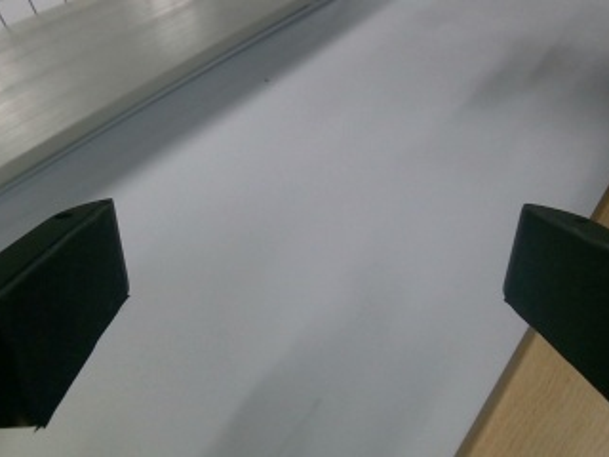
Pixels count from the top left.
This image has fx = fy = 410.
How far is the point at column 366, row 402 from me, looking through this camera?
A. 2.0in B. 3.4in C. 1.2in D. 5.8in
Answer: D
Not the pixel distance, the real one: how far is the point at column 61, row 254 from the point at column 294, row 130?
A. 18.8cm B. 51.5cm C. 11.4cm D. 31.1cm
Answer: A
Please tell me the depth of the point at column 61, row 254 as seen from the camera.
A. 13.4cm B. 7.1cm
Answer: B
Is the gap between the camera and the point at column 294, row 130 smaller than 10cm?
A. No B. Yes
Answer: A
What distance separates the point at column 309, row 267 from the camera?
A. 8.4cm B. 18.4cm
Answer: B
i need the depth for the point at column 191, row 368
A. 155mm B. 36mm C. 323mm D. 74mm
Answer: A
